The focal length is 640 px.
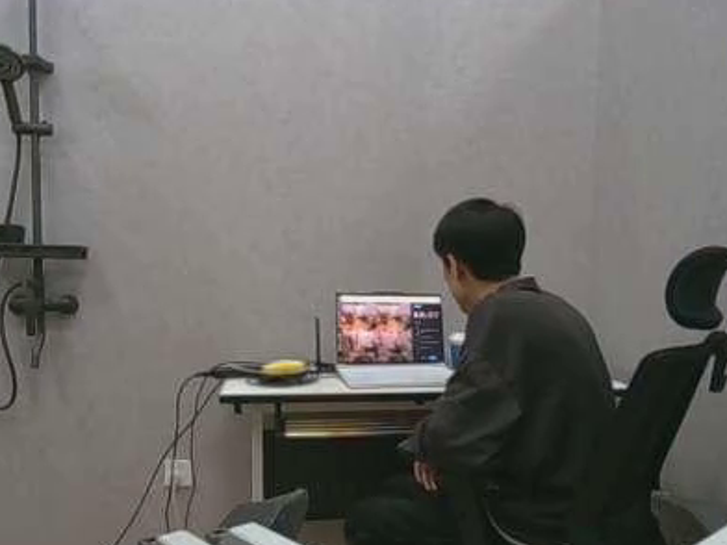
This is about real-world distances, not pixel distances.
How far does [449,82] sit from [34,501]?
1.790 metres

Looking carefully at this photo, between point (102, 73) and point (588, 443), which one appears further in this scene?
point (102, 73)

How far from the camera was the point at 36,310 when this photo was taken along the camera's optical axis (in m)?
1.901

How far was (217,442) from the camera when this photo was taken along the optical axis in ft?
6.627

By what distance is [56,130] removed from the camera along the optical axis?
1952 millimetres

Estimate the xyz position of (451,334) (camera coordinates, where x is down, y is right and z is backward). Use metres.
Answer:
(0.202, 0.293, -2.062)

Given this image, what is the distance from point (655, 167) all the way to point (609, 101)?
0.396 m

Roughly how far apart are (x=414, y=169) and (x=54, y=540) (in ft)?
5.134

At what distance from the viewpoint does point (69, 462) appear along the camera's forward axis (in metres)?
1.988

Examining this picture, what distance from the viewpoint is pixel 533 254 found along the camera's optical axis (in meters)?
2.100

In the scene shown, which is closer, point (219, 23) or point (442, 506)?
point (442, 506)

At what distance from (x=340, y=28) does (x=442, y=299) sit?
0.891 meters

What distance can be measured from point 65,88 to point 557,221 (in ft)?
5.014

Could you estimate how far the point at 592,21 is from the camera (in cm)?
212.3

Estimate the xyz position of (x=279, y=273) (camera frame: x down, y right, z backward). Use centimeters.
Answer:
(0.5, -24.7, -202.2)

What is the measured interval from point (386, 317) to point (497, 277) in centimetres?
63.7

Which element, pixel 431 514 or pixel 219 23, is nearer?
pixel 431 514

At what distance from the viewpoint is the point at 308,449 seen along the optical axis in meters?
1.867

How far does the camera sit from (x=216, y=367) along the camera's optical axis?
182.7 centimetres

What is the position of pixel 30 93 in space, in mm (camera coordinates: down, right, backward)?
(-485, -894, -1908)

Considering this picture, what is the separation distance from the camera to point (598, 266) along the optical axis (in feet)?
6.840
